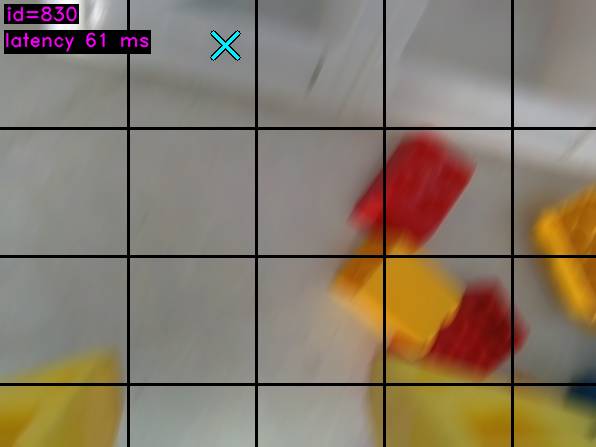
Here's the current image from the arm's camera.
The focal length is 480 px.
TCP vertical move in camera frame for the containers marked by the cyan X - Up
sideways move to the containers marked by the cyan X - Left: 0.6cm
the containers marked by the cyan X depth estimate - 18.1cm
